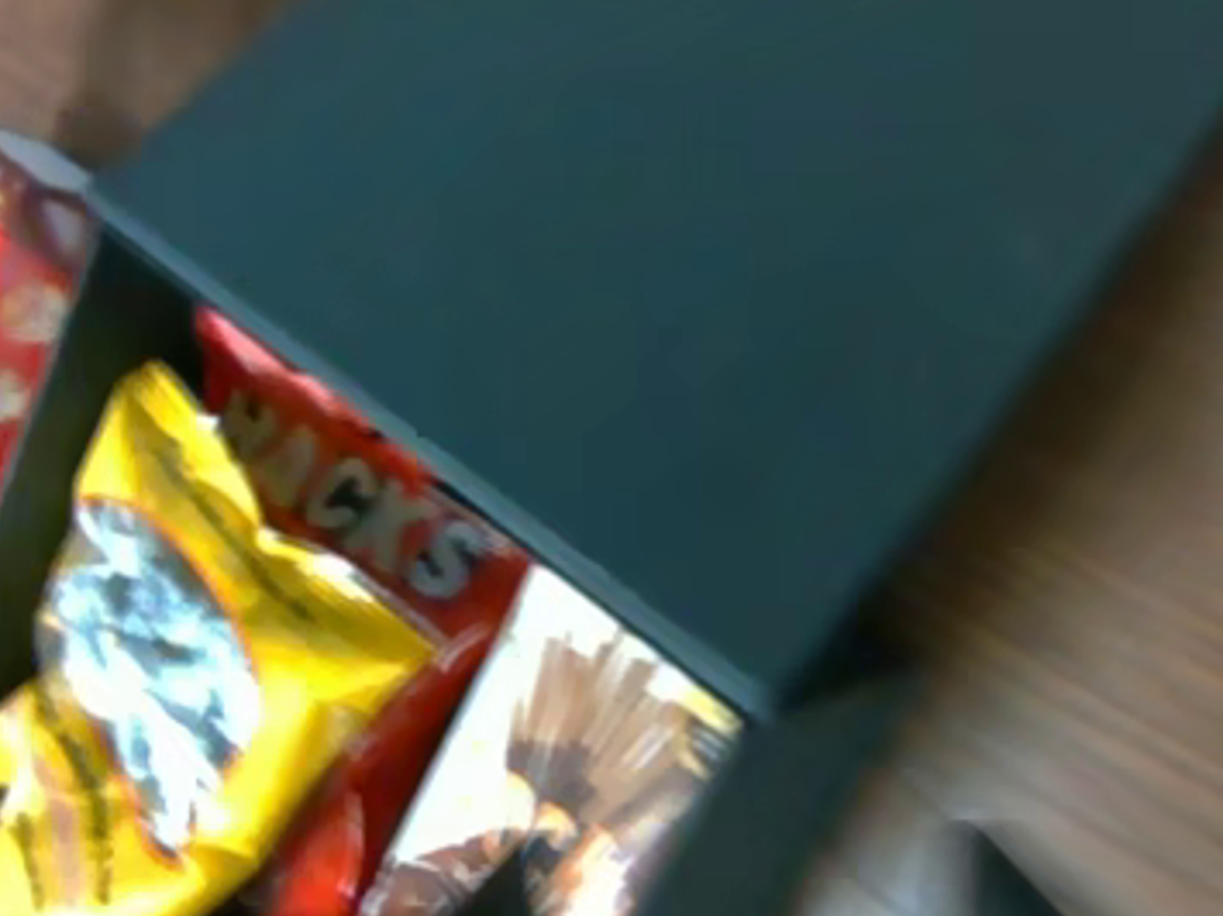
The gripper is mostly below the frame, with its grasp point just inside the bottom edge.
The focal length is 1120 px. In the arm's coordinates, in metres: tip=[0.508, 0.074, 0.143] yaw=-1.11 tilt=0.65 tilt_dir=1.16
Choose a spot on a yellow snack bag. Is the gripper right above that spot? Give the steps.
Yellow snack bag: at (222, 649)
Spot straight below the gripper: (1060, 704)
Offset right in the picture ≈ -0.169 m
Offset up in the picture ≈ 0.008 m
Picture right, in the arm's axes = (cos(yaw), sin(yaw)) = (cos(-1.11), sin(-1.11)) = (0.445, -0.896)
Picture up, in the arm's axes = (-sin(yaw), cos(yaw)) = (0.896, 0.445)
Move = offset right × picture right + offset up × picture up = -0.169 × (0.445, -0.896) + 0.008 × (0.896, 0.445) = (-0.068, 0.155) m
New position = tip + move = (0.508, 0.074) + (-0.068, 0.155) = (0.440, 0.229) m
Distance to move = √((-0.068)² + 0.155²) = 0.169 m
Lined up (within 0.02 m)? 0.169 ≥ 0.02, so no
